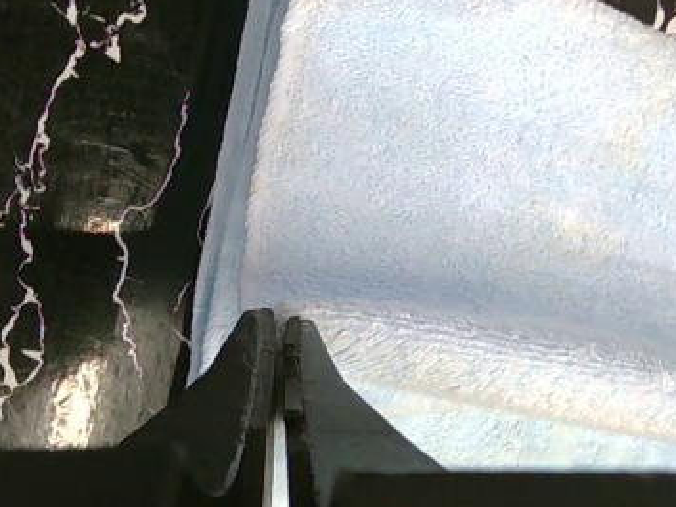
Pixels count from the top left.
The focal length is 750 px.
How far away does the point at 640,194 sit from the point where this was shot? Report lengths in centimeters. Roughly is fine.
26 cm

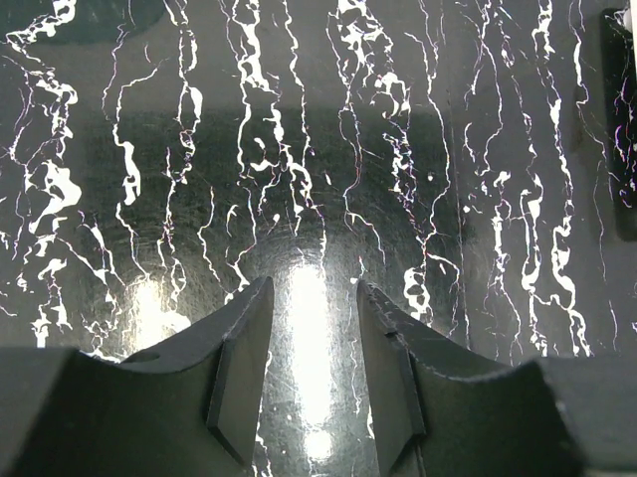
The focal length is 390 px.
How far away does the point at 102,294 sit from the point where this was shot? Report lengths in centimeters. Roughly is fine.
31 cm

